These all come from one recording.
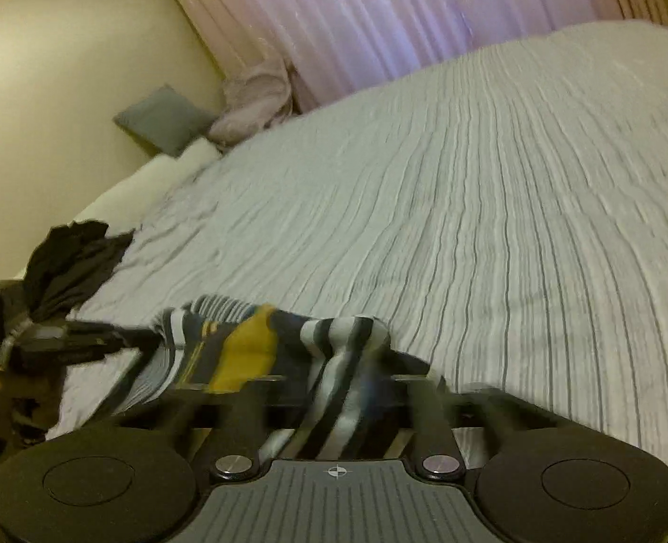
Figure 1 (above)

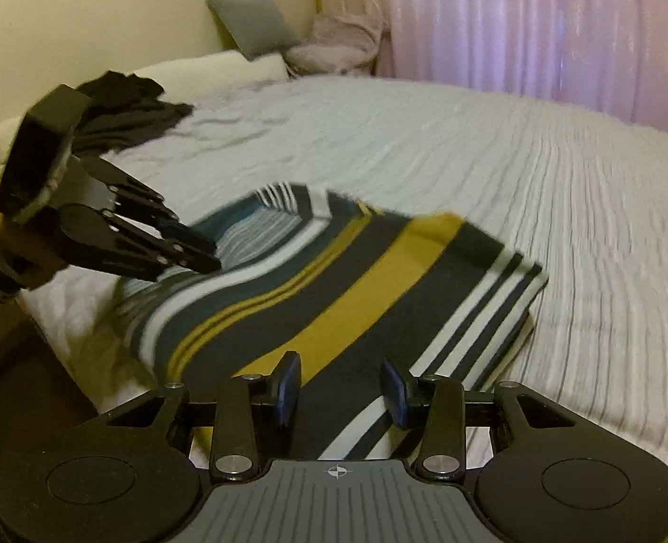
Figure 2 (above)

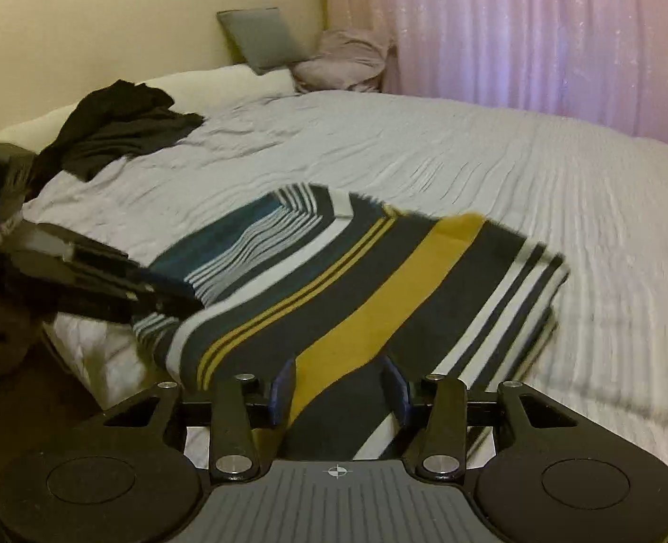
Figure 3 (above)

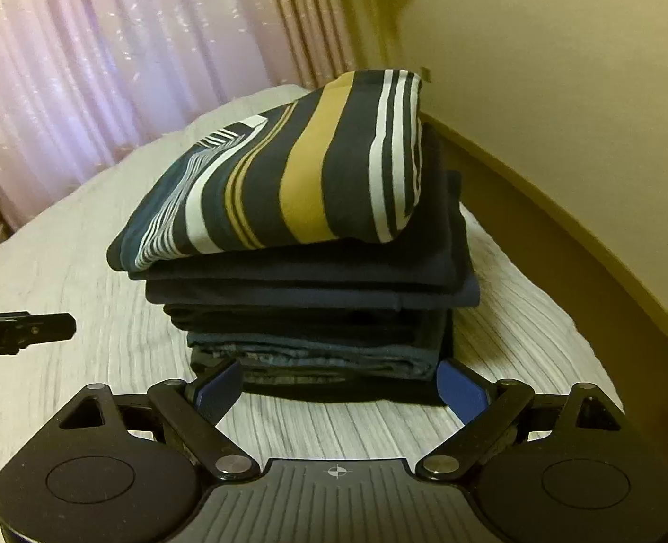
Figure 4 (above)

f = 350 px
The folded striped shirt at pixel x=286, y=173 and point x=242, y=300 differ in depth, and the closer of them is the folded striped shirt at pixel x=286, y=173.
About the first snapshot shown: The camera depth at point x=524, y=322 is 21.7 cm.
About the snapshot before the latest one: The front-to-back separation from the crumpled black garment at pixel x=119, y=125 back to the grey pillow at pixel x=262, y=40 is 77.3 cm.
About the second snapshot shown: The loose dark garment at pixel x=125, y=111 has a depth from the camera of 76.7 cm.
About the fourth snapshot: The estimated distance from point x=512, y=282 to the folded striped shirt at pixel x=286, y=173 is 36.8 cm.
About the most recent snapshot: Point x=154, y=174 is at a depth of 97.3 cm.
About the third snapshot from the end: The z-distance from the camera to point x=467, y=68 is 167.5 cm.
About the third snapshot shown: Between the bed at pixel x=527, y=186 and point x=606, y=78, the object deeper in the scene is point x=606, y=78.
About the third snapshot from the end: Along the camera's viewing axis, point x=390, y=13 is 168.4 cm out.
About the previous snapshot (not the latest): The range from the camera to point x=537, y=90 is 150.5 cm.
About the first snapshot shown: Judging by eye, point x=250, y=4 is 162.6 cm from the camera.
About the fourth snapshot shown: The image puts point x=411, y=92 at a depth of 30.5 cm.
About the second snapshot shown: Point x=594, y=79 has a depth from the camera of 128.5 cm.
